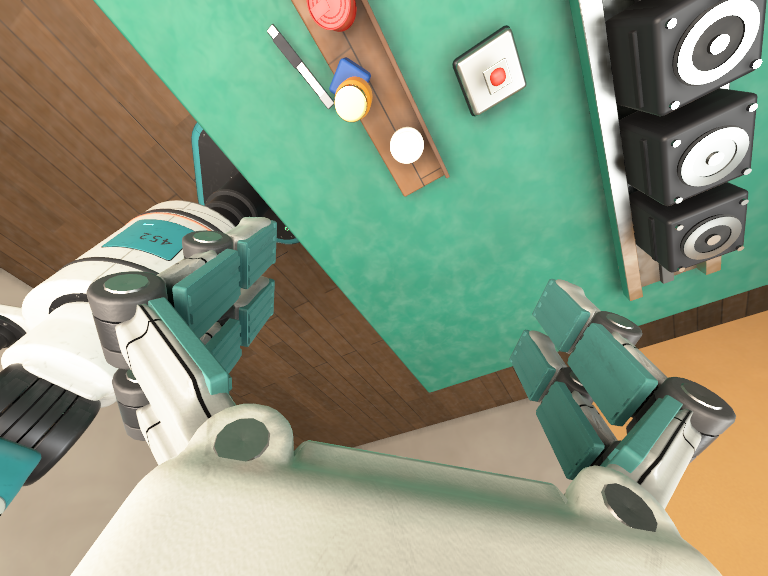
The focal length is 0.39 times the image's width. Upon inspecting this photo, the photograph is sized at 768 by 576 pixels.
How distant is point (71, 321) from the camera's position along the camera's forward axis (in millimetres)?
496

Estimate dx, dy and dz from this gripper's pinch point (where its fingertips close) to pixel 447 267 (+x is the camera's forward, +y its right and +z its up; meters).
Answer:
(0.650, 0.150, 0.055)

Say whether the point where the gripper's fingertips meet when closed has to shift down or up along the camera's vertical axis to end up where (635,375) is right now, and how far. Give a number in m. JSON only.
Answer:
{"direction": "down", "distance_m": 0.021}

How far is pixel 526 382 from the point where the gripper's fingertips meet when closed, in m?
0.066

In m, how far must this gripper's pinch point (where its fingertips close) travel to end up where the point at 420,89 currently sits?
0.553

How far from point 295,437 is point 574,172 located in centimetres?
293.0

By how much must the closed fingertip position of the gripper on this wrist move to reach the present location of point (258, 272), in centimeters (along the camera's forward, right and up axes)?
(-2.4, -5.8, 1.0)

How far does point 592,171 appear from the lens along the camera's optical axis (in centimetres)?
64.9

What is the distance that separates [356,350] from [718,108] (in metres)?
1.905

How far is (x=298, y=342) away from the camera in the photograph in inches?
81.72

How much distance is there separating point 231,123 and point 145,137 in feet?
3.459

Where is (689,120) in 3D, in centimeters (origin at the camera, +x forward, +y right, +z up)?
(47.3, 45.3, 24.9)

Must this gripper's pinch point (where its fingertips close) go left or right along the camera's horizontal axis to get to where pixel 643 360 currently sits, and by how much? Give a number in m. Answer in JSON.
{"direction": "right", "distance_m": 0.069}

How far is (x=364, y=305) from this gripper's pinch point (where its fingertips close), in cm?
73.6

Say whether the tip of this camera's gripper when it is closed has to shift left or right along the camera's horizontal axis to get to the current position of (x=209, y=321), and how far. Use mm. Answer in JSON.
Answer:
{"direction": "left", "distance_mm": 61}

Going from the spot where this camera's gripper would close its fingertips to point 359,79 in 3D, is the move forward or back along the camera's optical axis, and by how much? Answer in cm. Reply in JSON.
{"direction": "forward", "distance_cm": 32.9}

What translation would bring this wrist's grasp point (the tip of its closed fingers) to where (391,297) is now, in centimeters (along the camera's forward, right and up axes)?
(71.2, 1.1, -2.2)

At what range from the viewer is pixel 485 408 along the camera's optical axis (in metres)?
2.503

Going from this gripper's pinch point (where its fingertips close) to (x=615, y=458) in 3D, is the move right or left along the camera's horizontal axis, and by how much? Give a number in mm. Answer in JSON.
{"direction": "right", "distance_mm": 38}

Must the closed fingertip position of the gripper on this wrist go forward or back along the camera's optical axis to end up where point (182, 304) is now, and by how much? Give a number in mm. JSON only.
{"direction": "back", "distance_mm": 66}
